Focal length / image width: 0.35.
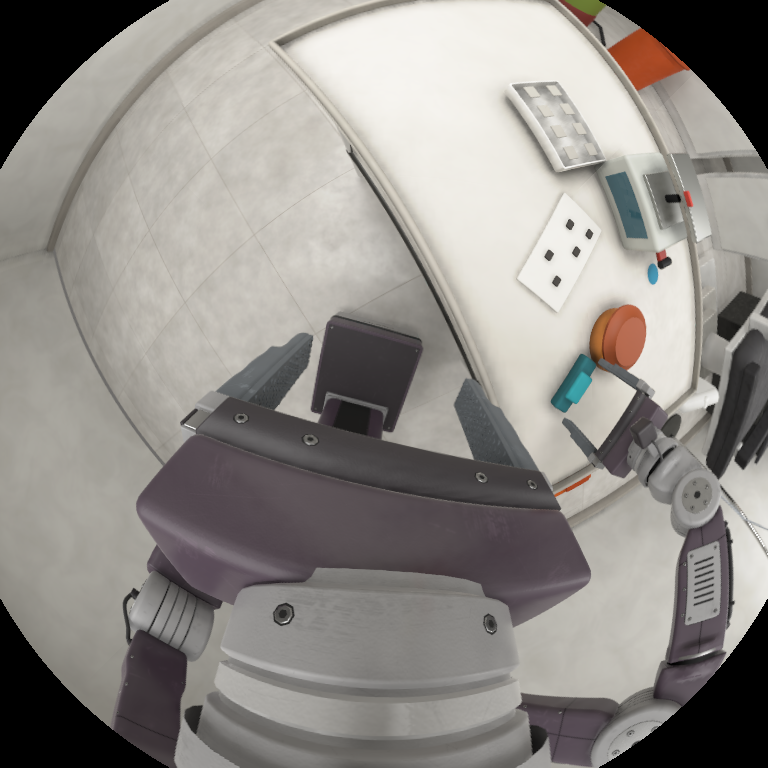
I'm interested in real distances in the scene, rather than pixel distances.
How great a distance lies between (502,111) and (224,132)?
1.483 metres

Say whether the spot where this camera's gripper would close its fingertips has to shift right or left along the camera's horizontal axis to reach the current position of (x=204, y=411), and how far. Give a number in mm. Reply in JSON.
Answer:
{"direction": "left", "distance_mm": 63}

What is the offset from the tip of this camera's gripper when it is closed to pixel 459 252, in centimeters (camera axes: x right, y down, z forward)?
(10.3, -17.5, 14.4)

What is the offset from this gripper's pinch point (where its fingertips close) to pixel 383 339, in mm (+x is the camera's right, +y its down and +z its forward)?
(-4, -163, 827)

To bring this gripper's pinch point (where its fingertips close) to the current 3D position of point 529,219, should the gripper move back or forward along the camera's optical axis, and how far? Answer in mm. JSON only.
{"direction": "forward", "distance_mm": 112}

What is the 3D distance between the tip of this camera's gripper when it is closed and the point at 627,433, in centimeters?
33.1

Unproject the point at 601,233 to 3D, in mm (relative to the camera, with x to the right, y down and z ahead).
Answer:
(365, -253, 287)

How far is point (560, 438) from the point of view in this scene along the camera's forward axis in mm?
461

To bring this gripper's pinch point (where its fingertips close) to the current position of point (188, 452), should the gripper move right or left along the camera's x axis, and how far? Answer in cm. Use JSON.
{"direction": "left", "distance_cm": 4.7}

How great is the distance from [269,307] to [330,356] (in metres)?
0.473

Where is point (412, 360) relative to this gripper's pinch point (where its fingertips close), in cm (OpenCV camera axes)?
(11.1, -8.4, 86.0)

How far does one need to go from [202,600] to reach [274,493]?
403mm

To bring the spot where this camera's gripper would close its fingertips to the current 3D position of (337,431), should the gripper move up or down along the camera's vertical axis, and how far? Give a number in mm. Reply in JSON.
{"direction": "down", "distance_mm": 22}

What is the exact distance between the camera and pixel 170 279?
1.117 metres

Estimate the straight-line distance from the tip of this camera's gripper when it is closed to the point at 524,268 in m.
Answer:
0.295

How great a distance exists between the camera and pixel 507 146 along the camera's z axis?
24.7 cm

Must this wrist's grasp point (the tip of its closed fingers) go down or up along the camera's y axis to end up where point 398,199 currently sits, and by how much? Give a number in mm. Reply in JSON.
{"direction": "up", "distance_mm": 226}

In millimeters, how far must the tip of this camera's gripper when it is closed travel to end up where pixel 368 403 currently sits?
950

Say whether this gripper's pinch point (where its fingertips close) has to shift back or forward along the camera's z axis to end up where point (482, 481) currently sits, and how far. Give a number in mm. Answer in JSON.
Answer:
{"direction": "back", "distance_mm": 115}

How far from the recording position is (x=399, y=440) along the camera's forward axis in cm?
151.5
